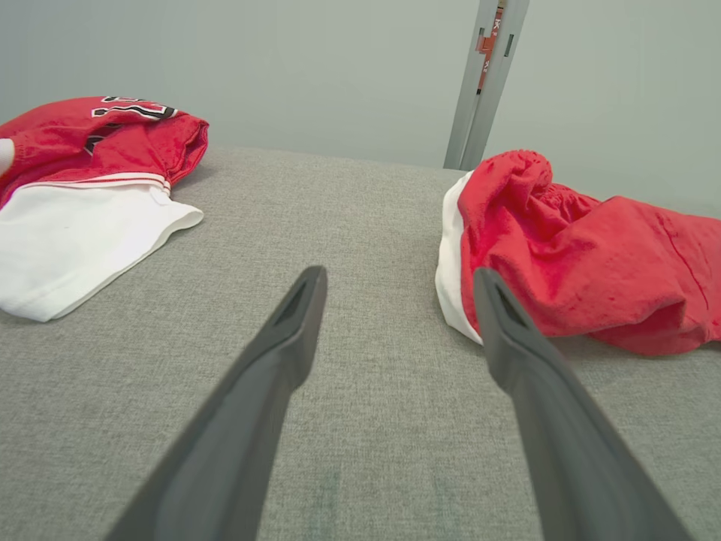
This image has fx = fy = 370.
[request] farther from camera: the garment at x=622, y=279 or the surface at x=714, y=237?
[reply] surface at x=714, y=237
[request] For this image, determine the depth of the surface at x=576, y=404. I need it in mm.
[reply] 62
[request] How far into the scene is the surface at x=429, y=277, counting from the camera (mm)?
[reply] 256
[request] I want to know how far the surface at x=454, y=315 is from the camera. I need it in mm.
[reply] 211
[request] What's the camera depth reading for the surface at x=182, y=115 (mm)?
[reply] 331
